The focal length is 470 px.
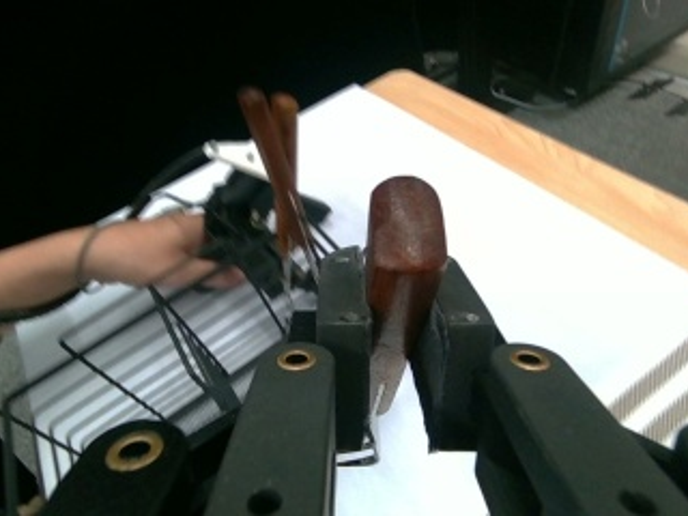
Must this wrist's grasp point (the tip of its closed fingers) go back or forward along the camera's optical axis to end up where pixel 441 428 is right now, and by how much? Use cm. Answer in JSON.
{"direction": "back", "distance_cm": 3.2}

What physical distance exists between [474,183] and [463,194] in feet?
0.06

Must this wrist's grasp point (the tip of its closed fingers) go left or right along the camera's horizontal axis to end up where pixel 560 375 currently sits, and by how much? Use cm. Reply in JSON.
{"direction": "right", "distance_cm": 2.2}

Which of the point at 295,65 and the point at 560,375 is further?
the point at 295,65

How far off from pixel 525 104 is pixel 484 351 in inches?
68.54

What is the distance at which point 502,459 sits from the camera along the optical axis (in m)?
0.07

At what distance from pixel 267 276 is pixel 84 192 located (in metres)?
0.83

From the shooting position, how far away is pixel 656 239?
0.41 metres

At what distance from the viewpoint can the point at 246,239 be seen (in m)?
0.38

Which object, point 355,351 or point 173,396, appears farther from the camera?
point 173,396

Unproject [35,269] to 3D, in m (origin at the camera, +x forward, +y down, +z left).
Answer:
(0.355, 0.009, 0.235)

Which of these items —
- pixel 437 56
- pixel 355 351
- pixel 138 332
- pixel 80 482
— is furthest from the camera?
pixel 437 56

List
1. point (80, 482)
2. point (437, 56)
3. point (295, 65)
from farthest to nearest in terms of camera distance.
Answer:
point (437, 56), point (295, 65), point (80, 482)

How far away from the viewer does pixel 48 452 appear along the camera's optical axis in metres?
0.38

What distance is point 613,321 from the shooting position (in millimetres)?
349

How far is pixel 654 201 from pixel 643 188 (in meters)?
0.02

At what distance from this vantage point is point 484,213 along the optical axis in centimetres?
44.7

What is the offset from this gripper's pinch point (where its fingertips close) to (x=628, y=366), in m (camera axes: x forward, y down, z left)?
(0.214, 0.068, -0.192)

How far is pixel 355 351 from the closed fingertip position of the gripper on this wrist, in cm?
3.6

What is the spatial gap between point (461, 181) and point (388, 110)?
0.17m

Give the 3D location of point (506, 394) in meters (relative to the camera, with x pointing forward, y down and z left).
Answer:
(0.065, 0.019, -0.023)

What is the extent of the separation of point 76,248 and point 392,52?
1199 mm

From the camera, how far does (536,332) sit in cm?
35.7

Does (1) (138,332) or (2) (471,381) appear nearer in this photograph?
(2) (471,381)

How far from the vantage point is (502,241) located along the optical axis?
421 mm

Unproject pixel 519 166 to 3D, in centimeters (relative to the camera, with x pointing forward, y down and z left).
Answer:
(50.8, -10.0, -19.2)

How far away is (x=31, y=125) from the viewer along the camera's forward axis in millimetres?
884
